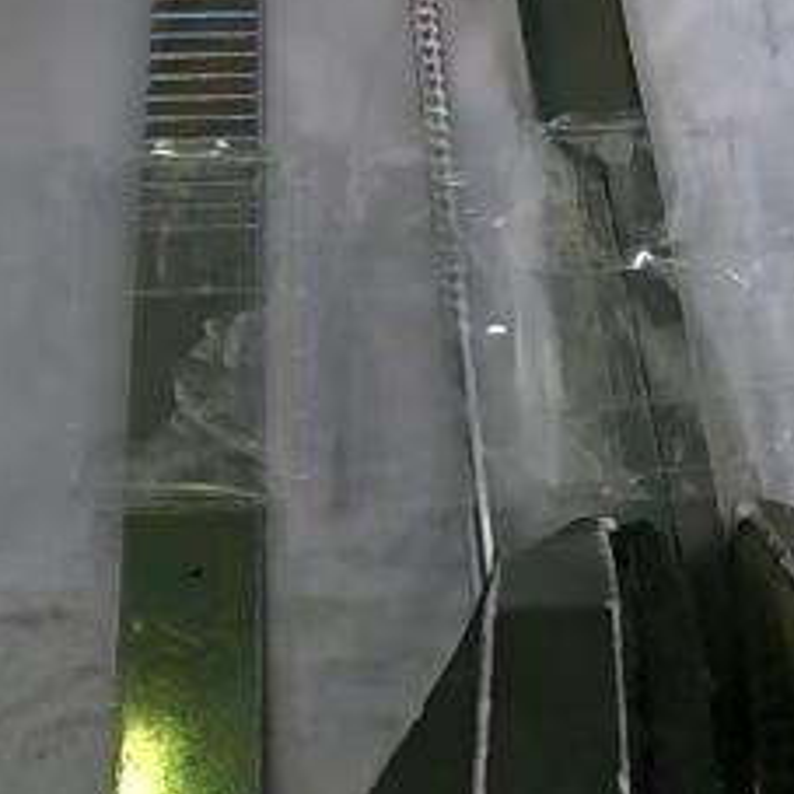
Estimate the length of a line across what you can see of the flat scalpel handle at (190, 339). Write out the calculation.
Actual span ≈ 1.0 cm
Edges: (134, 339), (260, 339)
Apparent span = 260 − 134 = 126 px
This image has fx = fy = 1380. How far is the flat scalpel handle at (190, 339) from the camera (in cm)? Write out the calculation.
Distance = focal length × actual span / apparent span = 1380 × 1.0 / 126 = 11.0 cm
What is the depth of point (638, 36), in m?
0.12
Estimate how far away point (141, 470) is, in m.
0.11
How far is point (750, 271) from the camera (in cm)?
11.2
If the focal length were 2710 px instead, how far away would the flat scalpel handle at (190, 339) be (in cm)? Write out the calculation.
Distance = focal length × actual span / apparent span = 2710 × 1.0 / 126 = 21.5 cm
